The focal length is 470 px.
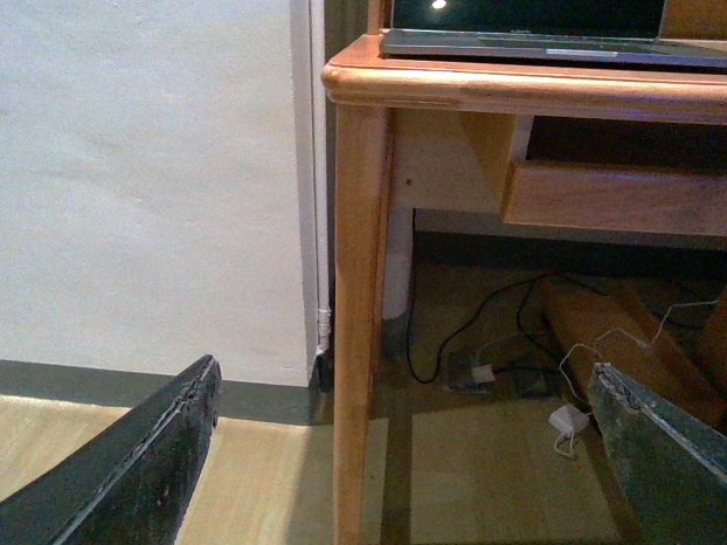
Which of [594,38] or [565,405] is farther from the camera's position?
[565,405]

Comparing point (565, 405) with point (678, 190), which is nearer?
point (678, 190)

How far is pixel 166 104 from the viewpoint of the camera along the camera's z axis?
648 millimetres

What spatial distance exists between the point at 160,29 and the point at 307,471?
2.466ft

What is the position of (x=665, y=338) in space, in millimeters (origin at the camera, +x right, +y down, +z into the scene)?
(694, 152, 1061)

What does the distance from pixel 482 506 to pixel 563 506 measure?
5.84 inches

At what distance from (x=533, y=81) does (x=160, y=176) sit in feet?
1.878

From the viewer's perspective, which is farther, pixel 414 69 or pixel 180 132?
pixel 180 132

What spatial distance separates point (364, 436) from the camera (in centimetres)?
55.2

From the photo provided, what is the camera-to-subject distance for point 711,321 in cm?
106.0

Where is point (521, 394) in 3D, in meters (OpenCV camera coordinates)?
(0.359, 0.277, 1.051)

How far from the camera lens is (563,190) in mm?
350

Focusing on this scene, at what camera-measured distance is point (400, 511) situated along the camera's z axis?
2.684 feet

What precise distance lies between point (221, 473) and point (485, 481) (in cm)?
49.5

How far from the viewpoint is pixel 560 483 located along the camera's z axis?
86.9 cm

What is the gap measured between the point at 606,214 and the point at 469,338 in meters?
0.889

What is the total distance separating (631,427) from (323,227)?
2.369ft

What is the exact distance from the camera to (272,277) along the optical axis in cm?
78.9

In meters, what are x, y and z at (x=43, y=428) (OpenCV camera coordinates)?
(-0.640, 0.313, 0.920)

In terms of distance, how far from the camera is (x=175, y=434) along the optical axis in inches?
3.15

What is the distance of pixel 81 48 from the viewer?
2.028 feet

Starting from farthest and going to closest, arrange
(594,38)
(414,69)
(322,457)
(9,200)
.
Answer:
(322,457) > (9,200) > (594,38) > (414,69)

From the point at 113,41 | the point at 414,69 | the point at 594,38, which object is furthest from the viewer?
the point at 113,41
